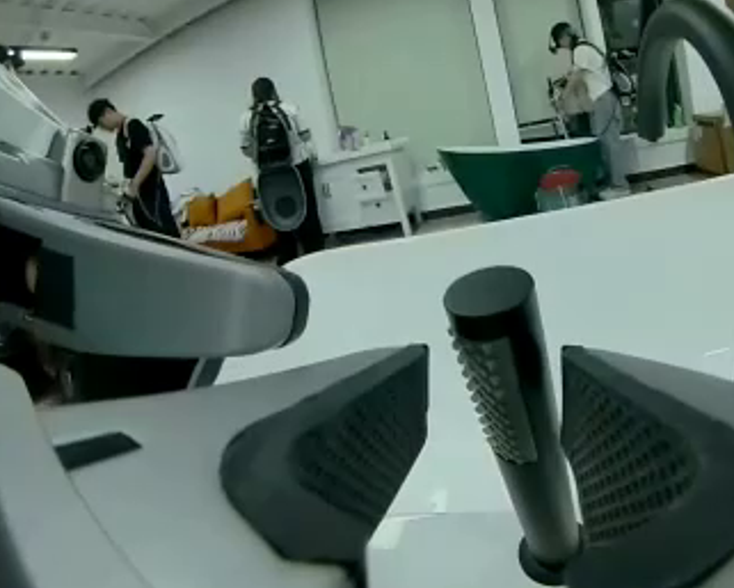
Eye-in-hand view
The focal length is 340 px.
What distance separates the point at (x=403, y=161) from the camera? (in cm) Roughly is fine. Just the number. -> 299
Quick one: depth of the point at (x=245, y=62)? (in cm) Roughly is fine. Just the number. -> 337
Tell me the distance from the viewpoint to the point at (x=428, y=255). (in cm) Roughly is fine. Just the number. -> 81
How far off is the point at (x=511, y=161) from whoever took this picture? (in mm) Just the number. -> 2170
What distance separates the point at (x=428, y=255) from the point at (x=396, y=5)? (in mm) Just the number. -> 3150
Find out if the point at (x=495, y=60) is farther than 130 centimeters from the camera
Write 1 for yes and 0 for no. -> 1
